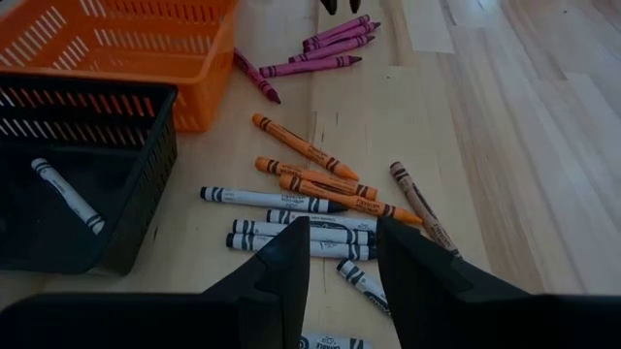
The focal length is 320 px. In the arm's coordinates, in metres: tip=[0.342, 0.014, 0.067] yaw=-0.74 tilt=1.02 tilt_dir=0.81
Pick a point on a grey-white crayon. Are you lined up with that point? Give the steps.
Grey-white crayon: at (352, 272)
Spot straight below the gripper: (327, 296)
Error right in the image ≈ 0.013 m
Error up in the image ≈ 0.011 m
Image right, in the arm's axes = (cos(yaw), sin(yaw)) = (cos(-0.74), sin(-0.74)) = (0.738, -0.674)
Image up, in the arm's axes = (-sin(yaw), cos(yaw)) = (0.674, 0.738)
Move = error right * image right + error up * image up = 0.013 * (0.738, -0.674) + 0.011 * (0.674, 0.738) = (0.017, -0.001) m
Target = tip + move = (0.342, 0.014) + (0.017, -0.001) = (0.359, 0.013) m
Length of the move = sqrt(0.017^2 + (-0.001)^2) = 0.017 m
Lined up (within 0.02 m)? 0.017 < 0.02, so yes
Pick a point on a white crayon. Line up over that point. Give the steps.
White crayon: at (79, 205)
Spot straight below the gripper: (327, 296)
Error right in the image ≈ -0.148 m
Error up in the image ≈ 0.046 m
Image right, in the arm's axes = (cos(yaw), sin(yaw)) = (cos(-0.74), sin(-0.74)) = (0.738, -0.674)
Image up, in the arm's axes = (-sin(yaw), cos(yaw)) = (0.674, 0.738)
Move = error right * image right + error up * image up = -0.148 * (0.738, -0.674) + 0.046 * (0.674, 0.738) = (-0.078, 0.134) m
Target = tip + move = (0.342, 0.014) + (-0.078, 0.134) = (0.264, 0.148) m
Length of the move = sqrt((-0.078)^2 + 0.134^2) = 0.155 m
Lined up already (within 0.02 m)? 0.155 >= 0.02, so no
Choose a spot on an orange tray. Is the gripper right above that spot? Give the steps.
Orange tray: at (137, 40)
Spot straight below the gripper: (327, 296)
Error right in the image ≈ -0.165 m
Error up in the image ≈ 0.209 m
Image right, in the arm's axes = (cos(yaw), sin(yaw)) = (cos(-0.74), sin(-0.74)) = (0.738, -0.674)
Image up, in the arm's axes = (-sin(yaw), cos(yaw)) = (0.674, 0.738)
Move = error right * image right + error up * image up = -0.165 * (0.738, -0.674) + 0.209 * (0.674, 0.738) = (0.019, 0.265) m
Target = tip + move = (0.342, 0.014) + (0.019, 0.265) = (0.361, 0.279) m
Length of the move = sqrt(0.019^2 + 0.265^2) = 0.266 m
Lined up (within 0.02 m)? 0.266 >= 0.02, so no
